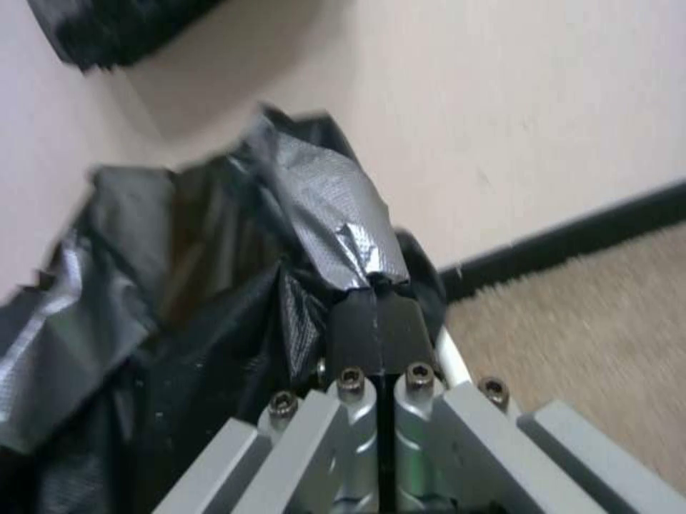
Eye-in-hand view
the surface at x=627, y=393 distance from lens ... 0.384m
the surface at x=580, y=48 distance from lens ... 0.401m
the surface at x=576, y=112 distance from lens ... 0.433m
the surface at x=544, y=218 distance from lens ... 0.502m
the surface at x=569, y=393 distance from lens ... 0.408m
